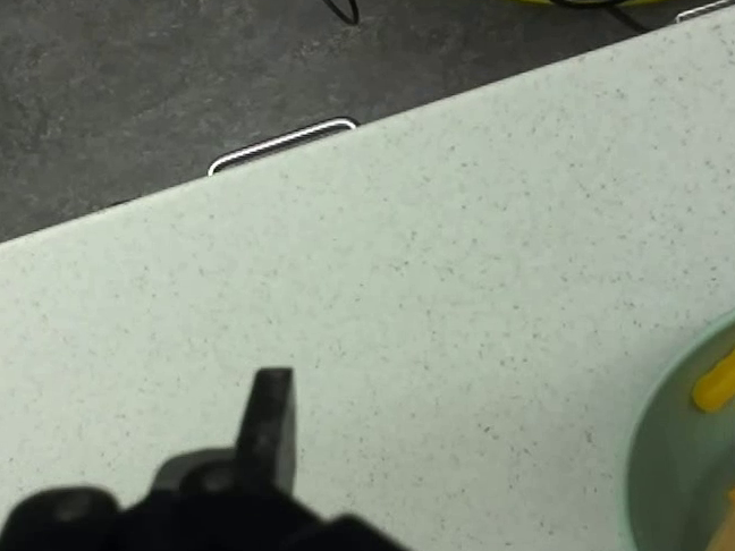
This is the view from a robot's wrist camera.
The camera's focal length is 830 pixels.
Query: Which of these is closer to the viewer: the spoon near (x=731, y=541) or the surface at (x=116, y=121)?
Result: The spoon near (x=731, y=541), I think.
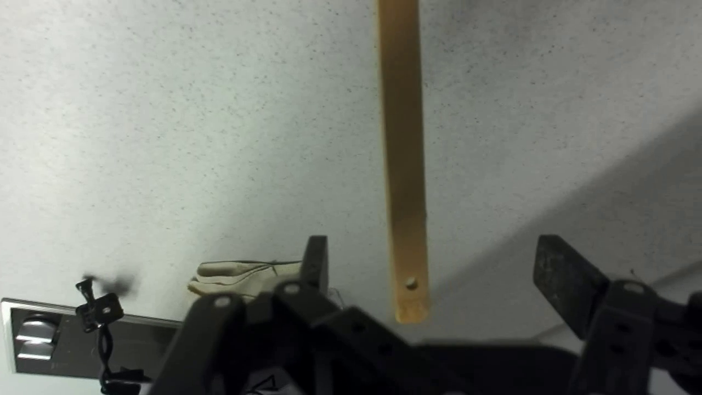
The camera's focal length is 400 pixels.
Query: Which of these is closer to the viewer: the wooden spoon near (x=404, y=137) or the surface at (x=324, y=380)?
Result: The surface at (x=324, y=380), I think.
